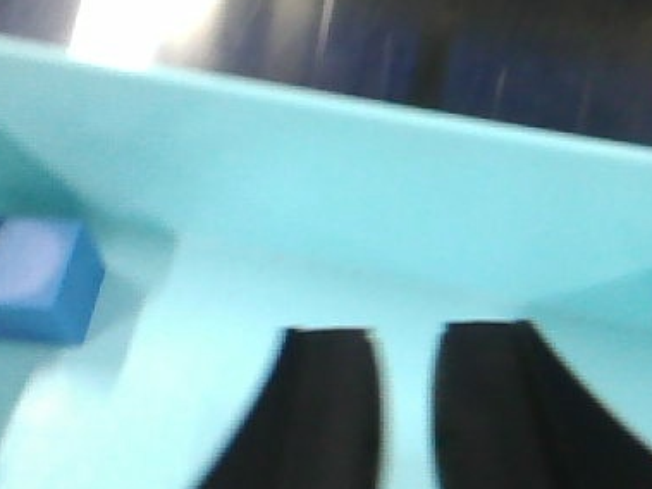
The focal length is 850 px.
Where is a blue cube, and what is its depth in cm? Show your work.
Location: (35, 276)
Endpoints: (25, 342), (37, 218)
Span in pixels = sqrt((37 - 25)^2 + (342 - 218)^2) = 125 px
True span ≈ 4.7 cm
Distance = focal length * true span / span in pixels = 850 * 4.7 / 125 = 32.0 cm
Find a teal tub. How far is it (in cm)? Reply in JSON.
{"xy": [360, 185], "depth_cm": 29.2}
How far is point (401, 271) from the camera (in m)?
0.33
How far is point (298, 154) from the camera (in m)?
0.29
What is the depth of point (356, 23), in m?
0.45
